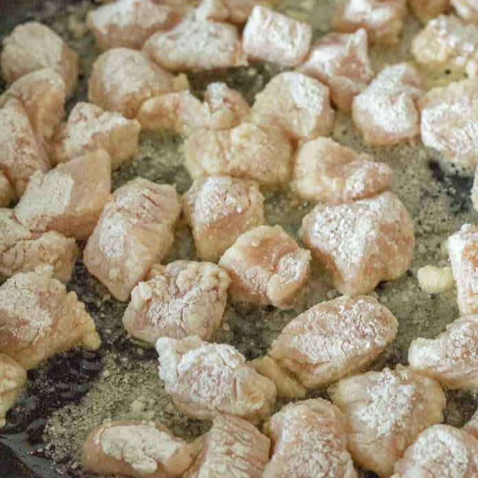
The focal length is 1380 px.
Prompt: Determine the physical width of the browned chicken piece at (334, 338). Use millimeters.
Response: 25

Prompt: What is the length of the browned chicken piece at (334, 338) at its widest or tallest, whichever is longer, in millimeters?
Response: 41

